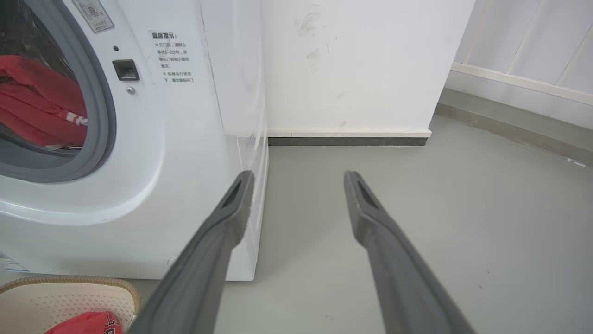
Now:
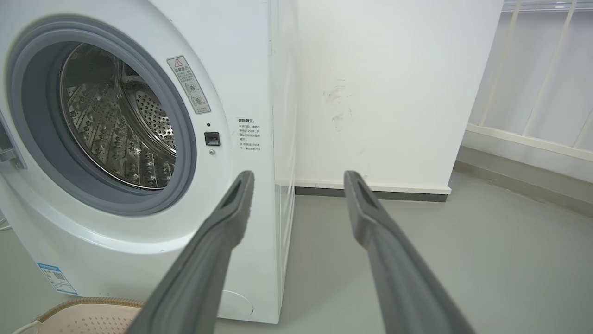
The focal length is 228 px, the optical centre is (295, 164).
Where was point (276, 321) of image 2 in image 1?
[251, 278]
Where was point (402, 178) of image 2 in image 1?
[383, 123]
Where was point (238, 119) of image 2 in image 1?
[151, 34]
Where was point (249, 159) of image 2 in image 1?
[181, 96]
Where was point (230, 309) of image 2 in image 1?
hidden
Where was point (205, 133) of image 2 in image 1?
[115, 63]
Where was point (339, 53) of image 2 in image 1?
out of view
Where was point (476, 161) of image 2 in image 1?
[456, 102]
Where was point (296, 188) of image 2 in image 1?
[270, 139]
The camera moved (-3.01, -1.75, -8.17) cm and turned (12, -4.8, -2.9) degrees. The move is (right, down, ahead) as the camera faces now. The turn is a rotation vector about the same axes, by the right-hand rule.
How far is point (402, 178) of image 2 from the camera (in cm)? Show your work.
Match in image 1: (383, 123)
Lens distortion: small
With the camera's turn undone = (383, 123) rotated by (-12, 4.8, 2.9) degrees = (405, 176)
Shift in x = 405 − 402 = 3 px, too small to triangulate
Estimated depth ≈ 100.1 cm
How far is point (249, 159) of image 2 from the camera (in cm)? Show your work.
Match in image 1: (181, 96)
Lens distortion: small
With the camera's turn undone = (181, 96) rotated by (-12, 4.8, 2.9) degrees = (210, 142)
Shift in x = 210 − 249 = -39 px
Pixels from centre = 210 − 295 = -85 px
Depth = (focal length × move right − pixels from centre × move ahead) / shift = (228 × (-3.01) − (-85) × (-8.17)) / (-39) = (-686.28 − 694.45) / (-39) = -1380.73 / (-39) = 35.4 cm
